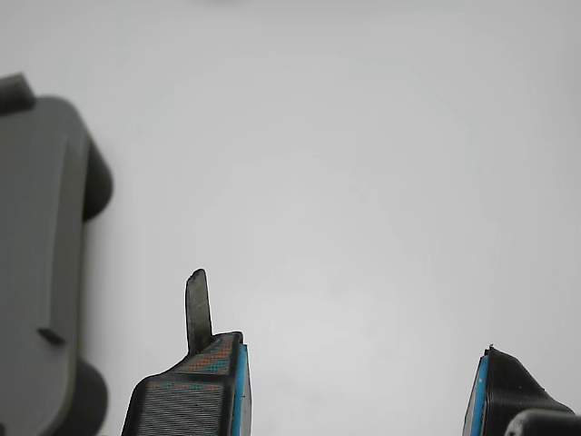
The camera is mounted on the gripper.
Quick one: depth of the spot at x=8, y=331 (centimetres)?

Maybe 23.0 centimetres.

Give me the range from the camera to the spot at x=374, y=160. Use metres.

About 0.320 metres.

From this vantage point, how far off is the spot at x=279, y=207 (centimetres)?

The camera is 31.1 centimetres from the spot at x=279, y=207.

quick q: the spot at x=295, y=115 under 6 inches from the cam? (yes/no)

No.

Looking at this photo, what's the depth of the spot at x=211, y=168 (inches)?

Depth: 12.7 inches.

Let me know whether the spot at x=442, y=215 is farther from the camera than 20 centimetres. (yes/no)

Yes.

